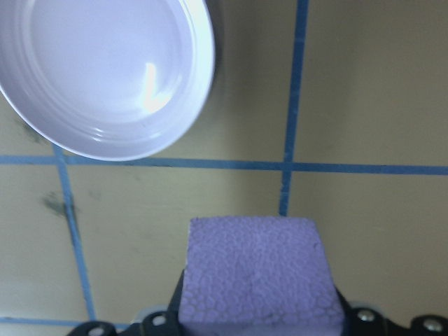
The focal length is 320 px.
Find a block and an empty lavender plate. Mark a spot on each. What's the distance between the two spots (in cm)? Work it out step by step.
Block: at (255, 269), depth ≈ 12.5 cm
Empty lavender plate: at (106, 70), depth ≈ 30.2 cm
Difference in the image plane ≈ 18.0 cm
Depth difference = 30.2 - 12.5 = 17.7 cm
Distance = √(difference in the image plane² + depth difference²) = √(18.0² + 17.7²) = 25.2 cm
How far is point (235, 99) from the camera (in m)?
0.31
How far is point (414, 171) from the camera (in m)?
0.34
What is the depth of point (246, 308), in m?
0.11
